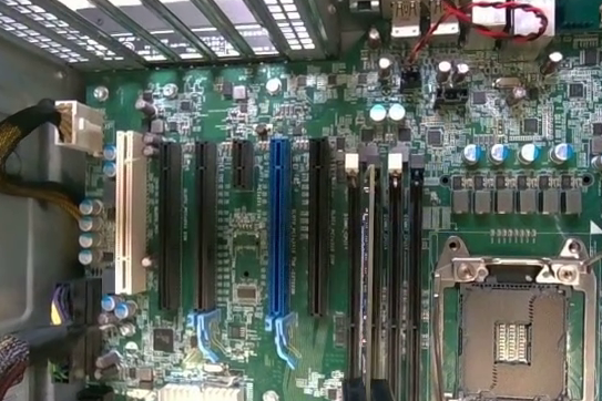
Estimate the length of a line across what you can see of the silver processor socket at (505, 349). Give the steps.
Real size ≈ 7.7 cm
Edges: (431, 348), (594, 351)
Size in the image = √((594 - 431)² + (351 - 348)²) = 163 px
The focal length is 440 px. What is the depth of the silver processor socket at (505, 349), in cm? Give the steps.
Distance = focal length · real size / size in the image = 440 · 7.7 / 163 = 20.8 cm
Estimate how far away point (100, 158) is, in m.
0.245
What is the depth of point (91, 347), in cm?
23.6
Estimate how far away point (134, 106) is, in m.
0.242
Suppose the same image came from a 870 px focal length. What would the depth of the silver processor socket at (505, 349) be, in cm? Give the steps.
Distance = focal length · real size / size in the image = 870 · 7.7 / 163 = 41.1 cm
